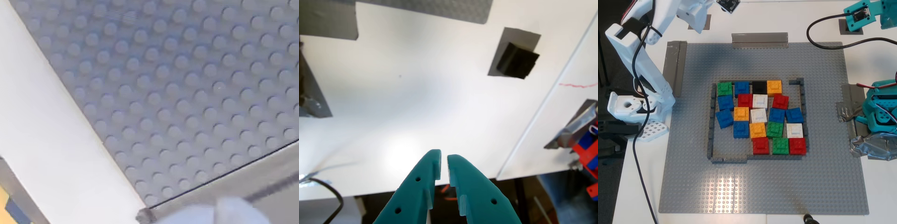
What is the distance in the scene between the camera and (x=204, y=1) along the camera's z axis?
199mm

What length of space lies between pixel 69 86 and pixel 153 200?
0.201 feet

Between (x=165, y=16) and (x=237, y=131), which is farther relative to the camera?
(x=237, y=131)

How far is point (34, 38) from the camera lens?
8.11 inches

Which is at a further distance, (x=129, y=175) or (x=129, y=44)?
(x=129, y=175)

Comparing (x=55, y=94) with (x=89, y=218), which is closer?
(x=55, y=94)

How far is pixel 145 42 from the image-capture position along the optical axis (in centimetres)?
20.7

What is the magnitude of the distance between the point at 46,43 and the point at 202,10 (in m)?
0.060

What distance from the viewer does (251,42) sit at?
0.678 feet

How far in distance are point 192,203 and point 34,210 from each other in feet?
0.230

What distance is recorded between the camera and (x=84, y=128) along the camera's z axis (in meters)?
0.224

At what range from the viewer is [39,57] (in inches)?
8.31

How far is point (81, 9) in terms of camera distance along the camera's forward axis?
0.660ft

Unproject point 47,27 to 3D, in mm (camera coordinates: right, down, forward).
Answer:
(-39, -32, 204)

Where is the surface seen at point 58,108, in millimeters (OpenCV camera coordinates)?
(-37, -1, 220)

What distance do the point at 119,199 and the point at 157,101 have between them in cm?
5.0

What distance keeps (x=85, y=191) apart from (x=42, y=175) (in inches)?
0.79

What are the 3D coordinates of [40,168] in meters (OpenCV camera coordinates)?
(-0.046, 0.024, 0.231)

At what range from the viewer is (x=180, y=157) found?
227 millimetres

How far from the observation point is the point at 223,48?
208 mm
